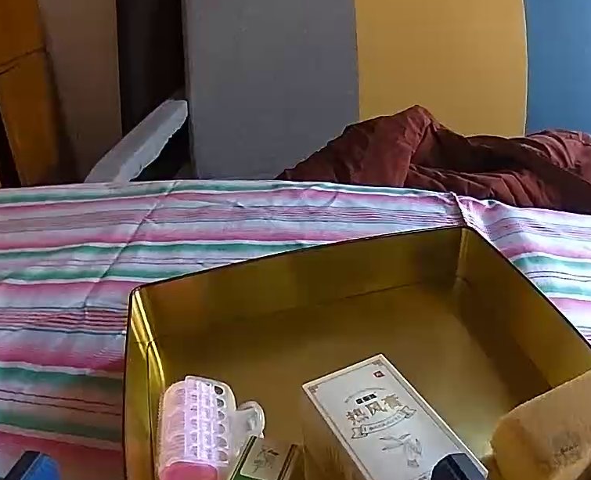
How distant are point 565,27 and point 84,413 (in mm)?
1155

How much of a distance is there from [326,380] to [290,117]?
0.862m

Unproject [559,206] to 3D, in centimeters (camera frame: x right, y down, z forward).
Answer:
(37.0, -6.0, 60.5)

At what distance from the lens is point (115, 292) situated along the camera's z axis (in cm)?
41.7

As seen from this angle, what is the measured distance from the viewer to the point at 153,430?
264 mm

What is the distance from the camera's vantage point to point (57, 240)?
51.0 cm

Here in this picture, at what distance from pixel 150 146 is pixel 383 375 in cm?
71.1

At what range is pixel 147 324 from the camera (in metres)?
0.344

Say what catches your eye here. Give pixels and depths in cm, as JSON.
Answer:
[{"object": "white box", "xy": [372, 427], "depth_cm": 21.6}, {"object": "pink hair roller", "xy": [196, 435], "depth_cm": 23.9}, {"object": "gold tin tray", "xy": [309, 270], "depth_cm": 37.3}, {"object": "red cloth", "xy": [481, 160], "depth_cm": 66.2}]

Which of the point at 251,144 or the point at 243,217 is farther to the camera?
the point at 251,144

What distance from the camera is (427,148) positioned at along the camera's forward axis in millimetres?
686

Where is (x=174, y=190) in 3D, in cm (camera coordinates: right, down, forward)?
(-14.9, -6.4, 59.0)

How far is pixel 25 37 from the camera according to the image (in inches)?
44.19

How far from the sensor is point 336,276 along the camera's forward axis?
38.0 centimetres

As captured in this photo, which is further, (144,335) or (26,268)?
(26,268)

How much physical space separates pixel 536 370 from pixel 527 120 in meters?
0.829

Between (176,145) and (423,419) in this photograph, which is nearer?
(423,419)

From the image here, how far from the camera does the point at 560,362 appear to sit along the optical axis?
0.944 feet
